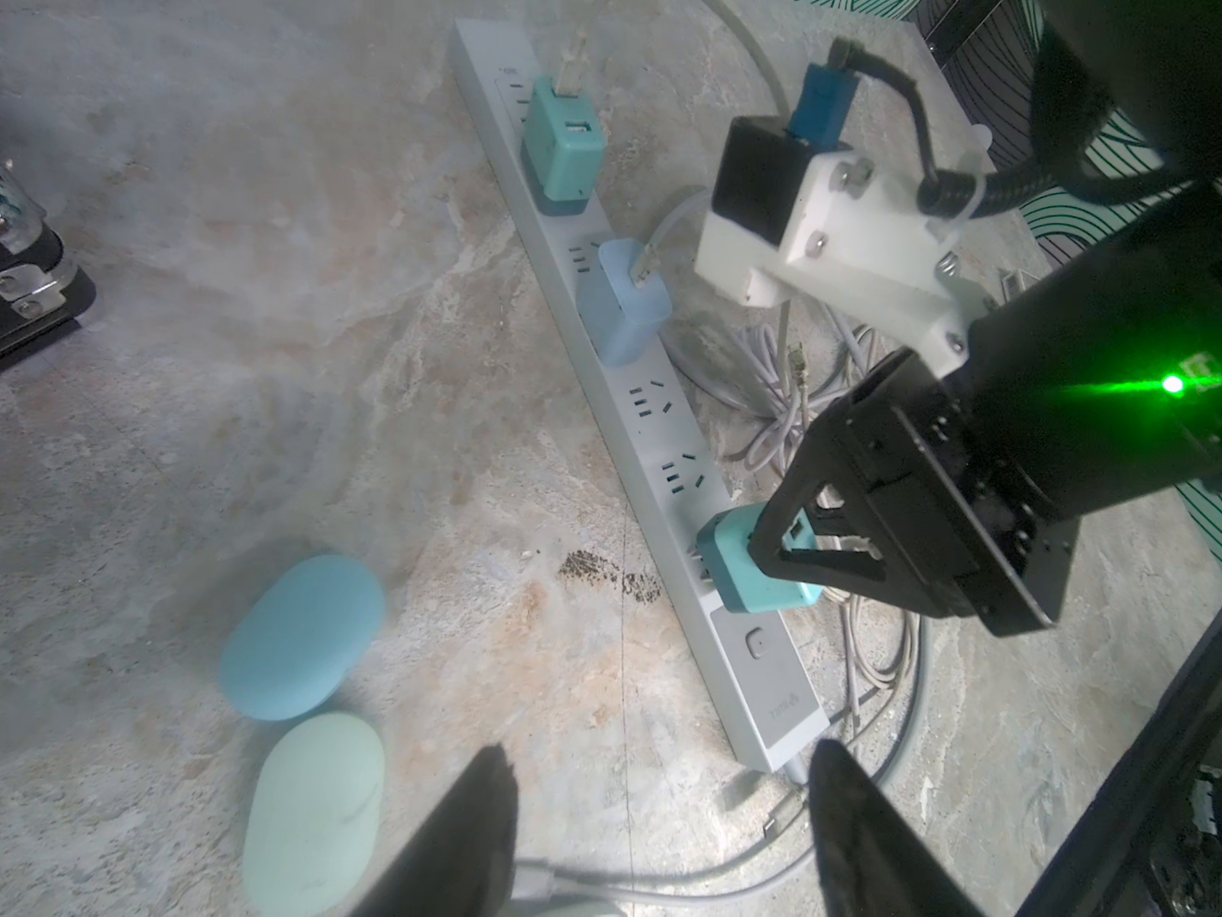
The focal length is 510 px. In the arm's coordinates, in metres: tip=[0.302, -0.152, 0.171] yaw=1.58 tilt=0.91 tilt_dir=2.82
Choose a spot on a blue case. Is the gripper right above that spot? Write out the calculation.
Blue case: at (300, 636)
Spot straight below the gripper: (523, 715)
Offset right in the image ~ -0.090 m
Offset up in the image ~ 0.029 m
Image right, in the arm's axes = (cos(yaw), sin(yaw)) = (cos(1.58), sin(1.58)) = (-0.009, 1.000)
Image up, in the arm's axes = (-sin(yaw), cos(yaw)) = (-1.000, -0.009)
Move = offset right * image right + offset up * image up = -0.090 * (-0.009, 1.000) + 0.029 * (-1.000, -0.009) = (-0.028, -0.090) m
New position = tip + move = (0.302, -0.152) + (-0.028, -0.090) = (0.274, -0.242) m
Length of the move = sqrt((-0.028)**2 + (-0.090)**2) = 0.094 m
Lined up (within 0.02 m)? 0.094 >= 0.02, so no
